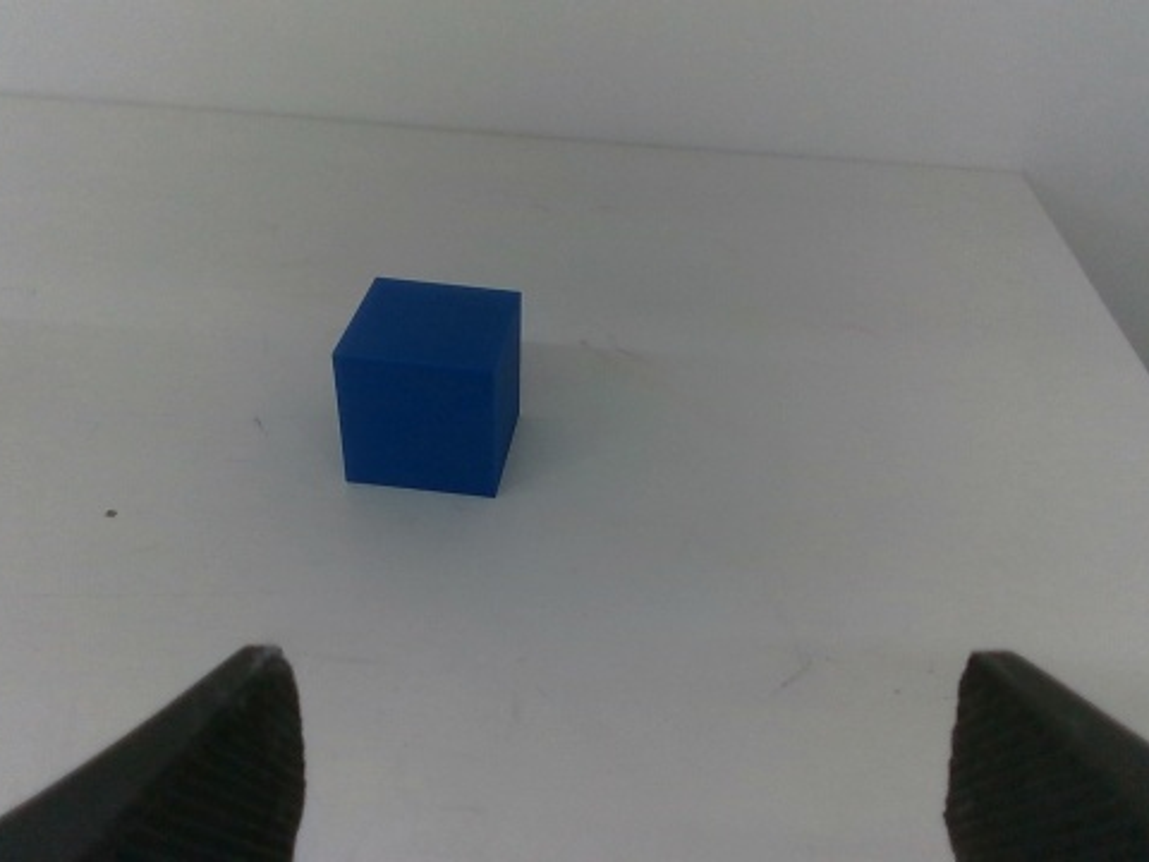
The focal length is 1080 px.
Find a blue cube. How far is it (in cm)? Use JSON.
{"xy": [429, 381], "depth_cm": 34.2}
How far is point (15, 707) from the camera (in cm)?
29.0
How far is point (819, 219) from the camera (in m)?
0.57
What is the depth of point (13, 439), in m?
0.38
